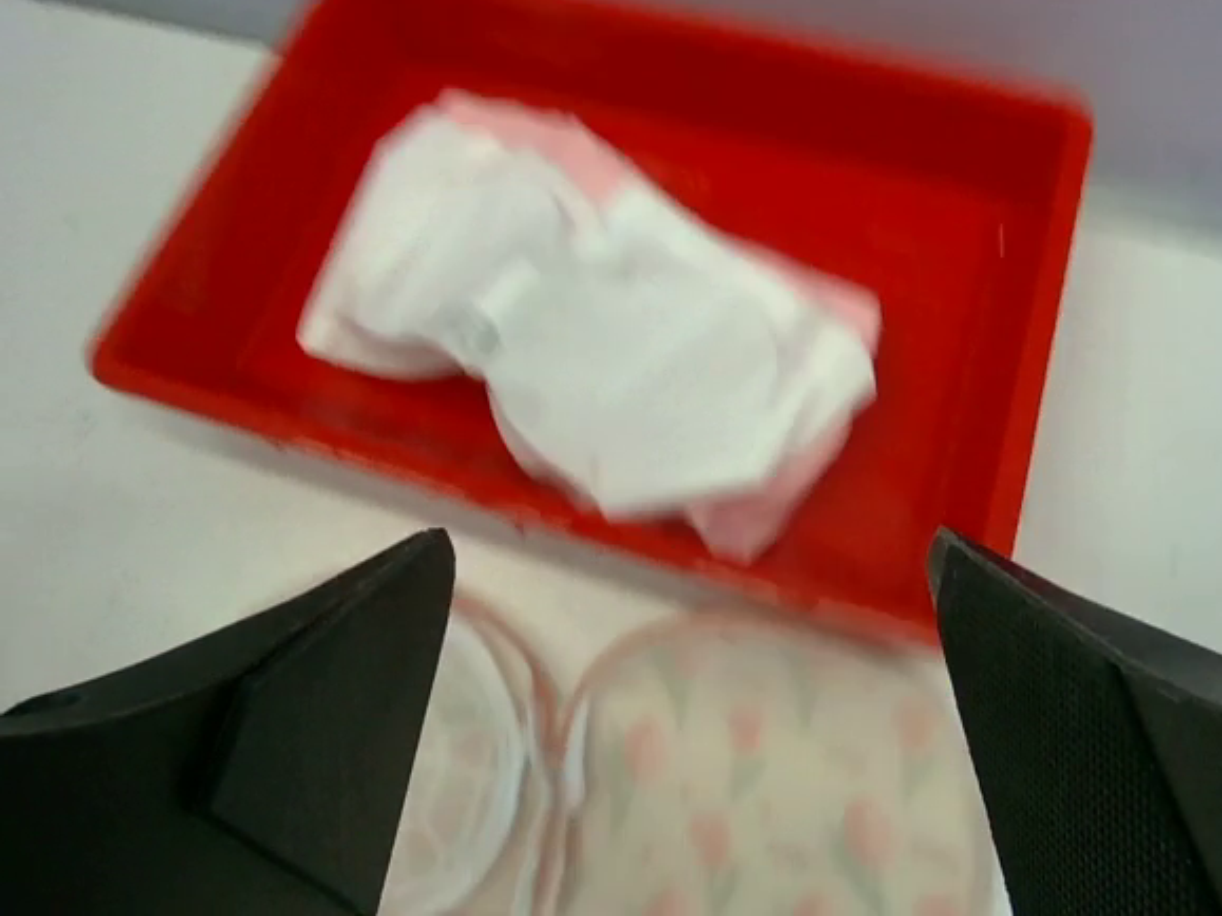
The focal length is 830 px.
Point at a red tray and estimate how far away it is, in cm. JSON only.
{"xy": [1014, 283], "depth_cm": 41.4}
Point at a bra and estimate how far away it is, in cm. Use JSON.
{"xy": [602, 336], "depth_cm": 38.1}
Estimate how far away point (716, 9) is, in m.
0.474
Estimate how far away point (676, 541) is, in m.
0.341
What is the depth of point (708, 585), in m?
0.412
